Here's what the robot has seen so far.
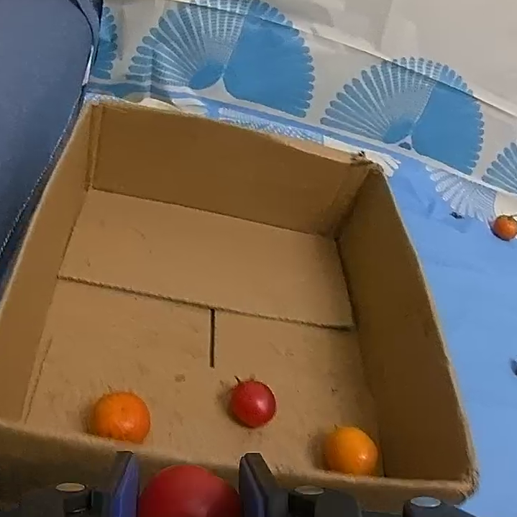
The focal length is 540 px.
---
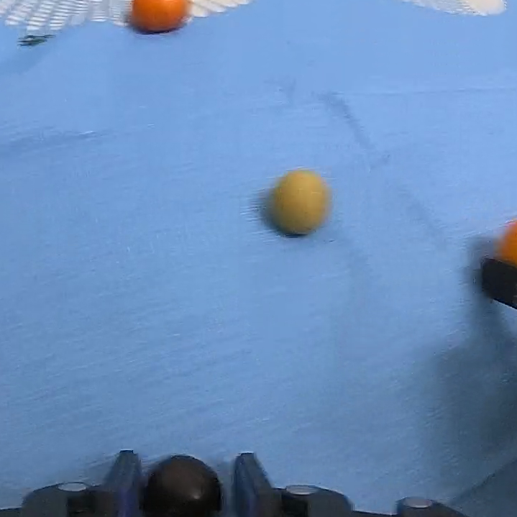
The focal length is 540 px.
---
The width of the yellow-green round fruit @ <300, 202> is 27 millimetres.
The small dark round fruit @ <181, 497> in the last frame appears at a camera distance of 150 millimetres.
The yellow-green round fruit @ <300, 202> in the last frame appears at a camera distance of 218 millimetres.
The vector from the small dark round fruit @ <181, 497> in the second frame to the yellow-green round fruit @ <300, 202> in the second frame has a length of 132 millimetres.
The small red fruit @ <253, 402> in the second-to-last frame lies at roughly 370 millimetres from the camera.
